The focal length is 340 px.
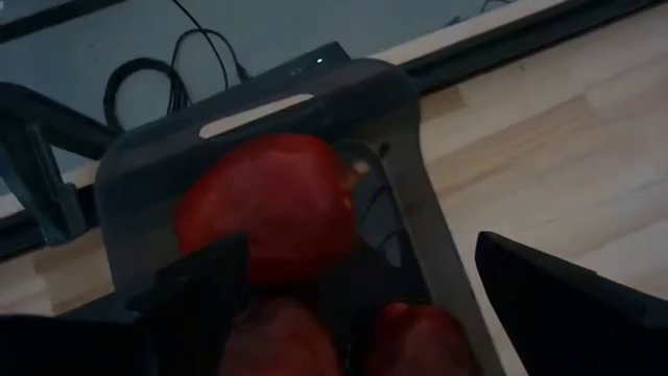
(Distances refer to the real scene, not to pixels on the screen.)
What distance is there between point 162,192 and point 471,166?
6.99 inches

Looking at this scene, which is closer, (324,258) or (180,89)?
(324,258)

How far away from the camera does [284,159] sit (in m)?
0.142

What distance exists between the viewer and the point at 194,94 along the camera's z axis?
1.105 m

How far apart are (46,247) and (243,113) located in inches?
6.66

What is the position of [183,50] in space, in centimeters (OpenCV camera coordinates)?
(-51.7, -47.4, 113.1)

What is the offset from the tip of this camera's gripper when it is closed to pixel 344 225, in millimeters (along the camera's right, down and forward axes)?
(-7, -5, 36)

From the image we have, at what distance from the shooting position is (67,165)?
0.741 ft

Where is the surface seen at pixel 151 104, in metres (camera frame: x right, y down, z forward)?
(-0.607, -0.283, 1.102)

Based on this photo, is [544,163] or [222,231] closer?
[222,231]

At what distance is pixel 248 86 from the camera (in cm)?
14.6

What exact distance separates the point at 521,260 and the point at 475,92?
169 millimetres

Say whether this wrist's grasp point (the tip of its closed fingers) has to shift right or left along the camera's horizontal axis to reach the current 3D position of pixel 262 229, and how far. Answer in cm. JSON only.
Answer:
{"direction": "left", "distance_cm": 4.1}

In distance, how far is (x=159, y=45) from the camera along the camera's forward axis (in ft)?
3.727

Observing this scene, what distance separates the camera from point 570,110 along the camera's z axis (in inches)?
8.74

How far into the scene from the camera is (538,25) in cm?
21.6

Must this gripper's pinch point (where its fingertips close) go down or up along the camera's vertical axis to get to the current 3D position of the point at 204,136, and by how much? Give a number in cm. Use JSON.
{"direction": "up", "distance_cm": 4.4}

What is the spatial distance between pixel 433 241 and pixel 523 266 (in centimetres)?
12.5

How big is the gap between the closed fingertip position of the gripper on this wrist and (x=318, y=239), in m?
0.036

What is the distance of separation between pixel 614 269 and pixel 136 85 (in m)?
1.299

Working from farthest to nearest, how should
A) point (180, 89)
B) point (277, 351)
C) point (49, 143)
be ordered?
1. point (180, 89)
2. point (49, 143)
3. point (277, 351)

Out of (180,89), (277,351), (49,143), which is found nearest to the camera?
(277,351)

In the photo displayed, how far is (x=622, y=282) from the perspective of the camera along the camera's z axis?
20.3cm

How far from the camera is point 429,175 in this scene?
0.216 meters

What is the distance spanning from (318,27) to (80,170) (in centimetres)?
108.3

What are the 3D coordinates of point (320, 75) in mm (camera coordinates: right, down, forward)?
(-7, -50, 146)

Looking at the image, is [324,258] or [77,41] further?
[77,41]
